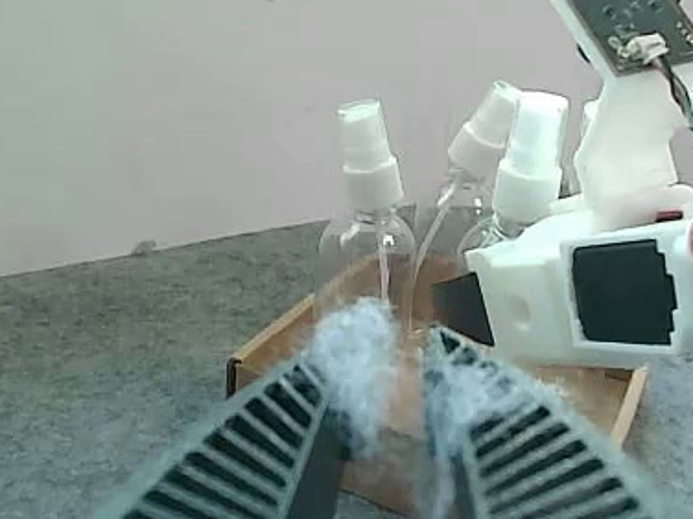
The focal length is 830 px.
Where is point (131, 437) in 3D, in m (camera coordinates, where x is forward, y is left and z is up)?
(0.357, 0.089, -0.074)

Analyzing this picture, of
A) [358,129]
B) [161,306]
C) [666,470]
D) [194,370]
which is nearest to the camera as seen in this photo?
[358,129]

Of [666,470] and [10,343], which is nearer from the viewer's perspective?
[666,470]

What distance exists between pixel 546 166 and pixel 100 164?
0.935 ft

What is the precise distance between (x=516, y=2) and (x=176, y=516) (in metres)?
0.574

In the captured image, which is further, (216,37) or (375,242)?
(216,37)

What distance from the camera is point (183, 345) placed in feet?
1.395

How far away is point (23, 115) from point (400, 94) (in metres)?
0.250

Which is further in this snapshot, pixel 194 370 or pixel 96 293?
pixel 96 293

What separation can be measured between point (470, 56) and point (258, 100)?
174 millimetres

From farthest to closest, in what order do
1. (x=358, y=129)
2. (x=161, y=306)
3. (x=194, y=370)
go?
(x=161, y=306) → (x=194, y=370) → (x=358, y=129)

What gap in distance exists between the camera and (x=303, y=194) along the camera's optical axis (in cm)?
56.6

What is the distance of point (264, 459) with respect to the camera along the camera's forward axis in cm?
10.5

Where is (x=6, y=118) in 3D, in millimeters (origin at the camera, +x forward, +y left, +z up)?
(444, 178, 74)

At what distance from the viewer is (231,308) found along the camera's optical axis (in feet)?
1.512

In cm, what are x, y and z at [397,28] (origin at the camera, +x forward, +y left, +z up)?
(55.6, -3.4, 15.6)

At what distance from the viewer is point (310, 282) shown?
19.58 inches

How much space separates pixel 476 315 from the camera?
262mm

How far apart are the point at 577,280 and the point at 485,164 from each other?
166 millimetres

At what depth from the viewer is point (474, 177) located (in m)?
0.381

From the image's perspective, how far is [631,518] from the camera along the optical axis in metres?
0.089

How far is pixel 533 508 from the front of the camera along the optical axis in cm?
9.4

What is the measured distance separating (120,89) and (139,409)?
0.628 ft
